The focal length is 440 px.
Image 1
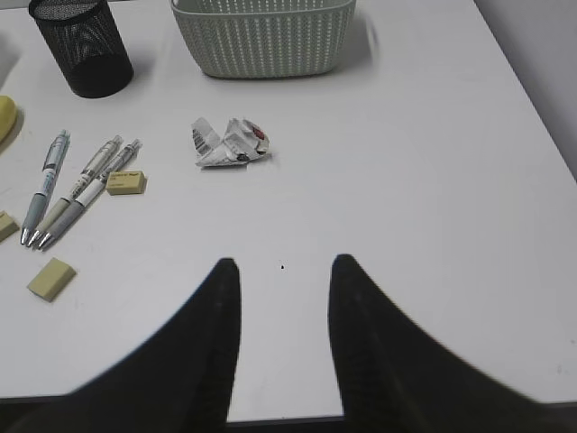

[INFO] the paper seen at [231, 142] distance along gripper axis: 33.6 cm
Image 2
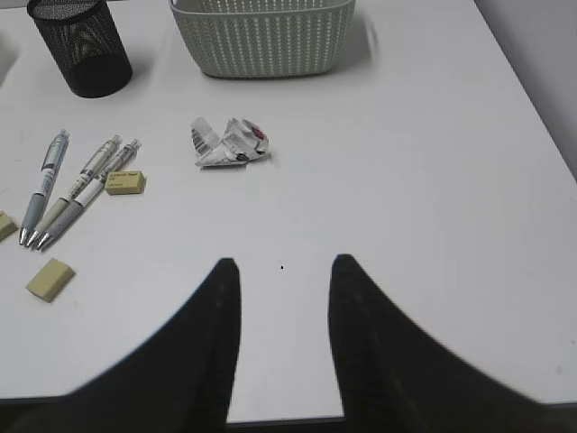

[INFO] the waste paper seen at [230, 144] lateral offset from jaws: left by 4.9 cm
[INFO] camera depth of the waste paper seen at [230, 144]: 43.5 cm
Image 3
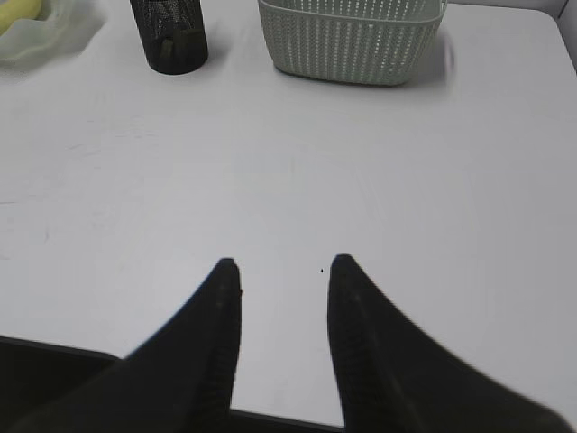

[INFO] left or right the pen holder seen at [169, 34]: left
